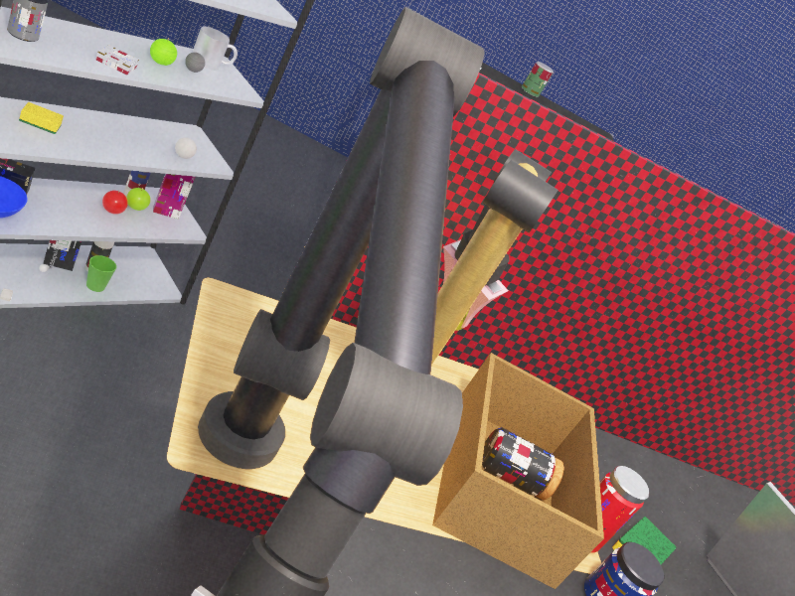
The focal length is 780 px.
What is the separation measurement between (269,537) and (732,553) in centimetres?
97.1

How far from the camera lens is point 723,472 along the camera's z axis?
2038 millimetres

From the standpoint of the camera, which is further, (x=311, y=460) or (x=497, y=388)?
(x=497, y=388)

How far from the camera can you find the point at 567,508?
1.188 m

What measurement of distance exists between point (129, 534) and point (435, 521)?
3.787 feet

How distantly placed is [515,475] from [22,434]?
1423 mm

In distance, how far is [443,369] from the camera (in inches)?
55.94

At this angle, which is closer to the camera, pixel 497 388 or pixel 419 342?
pixel 419 342

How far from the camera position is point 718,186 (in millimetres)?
4249

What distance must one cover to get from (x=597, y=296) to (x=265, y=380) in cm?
98.7

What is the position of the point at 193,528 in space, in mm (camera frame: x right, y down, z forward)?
(-535, 605, 2050)

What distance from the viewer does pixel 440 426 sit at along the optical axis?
0.591m

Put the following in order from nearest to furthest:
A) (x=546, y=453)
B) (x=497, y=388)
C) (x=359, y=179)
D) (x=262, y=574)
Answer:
(x=262, y=574) → (x=359, y=179) → (x=546, y=453) → (x=497, y=388)

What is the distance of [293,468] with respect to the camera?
3.470ft

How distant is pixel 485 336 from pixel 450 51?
1049 mm

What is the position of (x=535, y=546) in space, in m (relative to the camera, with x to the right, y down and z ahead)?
(0.190, 0.344, 1.082)

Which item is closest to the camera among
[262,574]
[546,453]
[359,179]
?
[262,574]

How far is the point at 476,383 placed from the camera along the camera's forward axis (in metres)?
1.281

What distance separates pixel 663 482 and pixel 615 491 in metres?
0.372

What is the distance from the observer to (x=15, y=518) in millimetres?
1844

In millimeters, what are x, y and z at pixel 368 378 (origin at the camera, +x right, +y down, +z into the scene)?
(-22, 60, 583)

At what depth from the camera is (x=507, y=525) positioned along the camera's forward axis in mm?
1073
